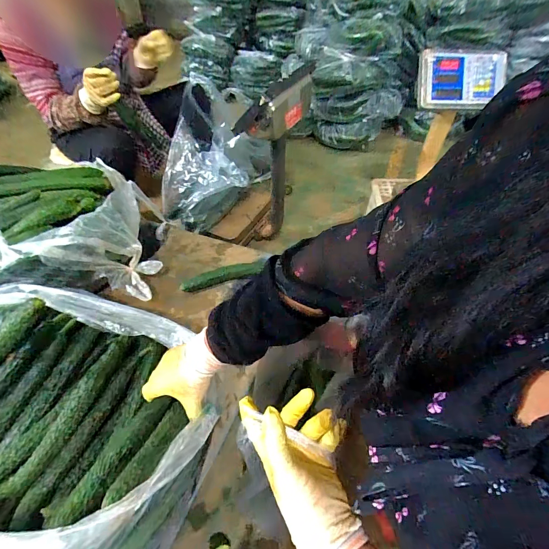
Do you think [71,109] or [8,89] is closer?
[71,109]

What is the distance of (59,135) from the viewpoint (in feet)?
3.670

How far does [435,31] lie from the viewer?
169.1 centimetres

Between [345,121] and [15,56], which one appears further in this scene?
[345,121]

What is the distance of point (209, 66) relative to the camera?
213.5 cm

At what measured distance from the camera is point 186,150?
44.09 inches

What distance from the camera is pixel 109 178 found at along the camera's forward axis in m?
0.904

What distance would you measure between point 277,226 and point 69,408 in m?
0.884

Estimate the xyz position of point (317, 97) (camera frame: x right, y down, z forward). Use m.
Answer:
(0.224, -0.911, 1.656)

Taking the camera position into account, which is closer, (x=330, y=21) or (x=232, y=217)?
(x=232, y=217)

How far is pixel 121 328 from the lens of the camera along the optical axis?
53.1 centimetres

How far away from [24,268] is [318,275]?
609 mm

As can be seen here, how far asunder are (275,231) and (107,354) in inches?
31.41

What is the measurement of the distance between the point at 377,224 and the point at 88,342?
50.3cm

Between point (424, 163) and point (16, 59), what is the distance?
128.2cm

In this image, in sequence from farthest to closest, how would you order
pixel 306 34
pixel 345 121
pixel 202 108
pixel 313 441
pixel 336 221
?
pixel 306 34 > pixel 345 121 > pixel 336 221 > pixel 202 108 > pixel 313 441

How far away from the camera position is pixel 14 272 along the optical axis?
63.0cm

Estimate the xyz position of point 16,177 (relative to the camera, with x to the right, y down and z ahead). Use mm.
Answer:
(-663, -249, 827)

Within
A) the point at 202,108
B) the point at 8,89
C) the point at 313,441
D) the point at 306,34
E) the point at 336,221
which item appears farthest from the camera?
the point at 8,89

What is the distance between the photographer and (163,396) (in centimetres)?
48.5

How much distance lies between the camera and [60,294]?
0.544 m

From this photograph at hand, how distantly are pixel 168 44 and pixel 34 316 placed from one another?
0.879 metres

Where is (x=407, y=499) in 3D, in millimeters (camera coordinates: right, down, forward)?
(89, 151, 216)
